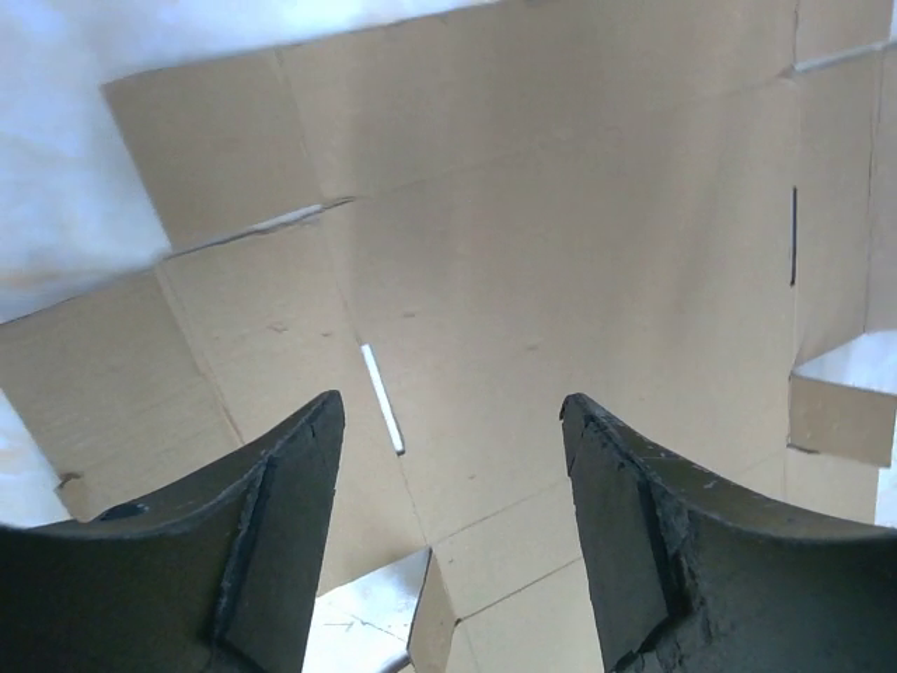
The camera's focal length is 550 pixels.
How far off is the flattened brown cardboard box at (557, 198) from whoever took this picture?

Around 10.0 inches

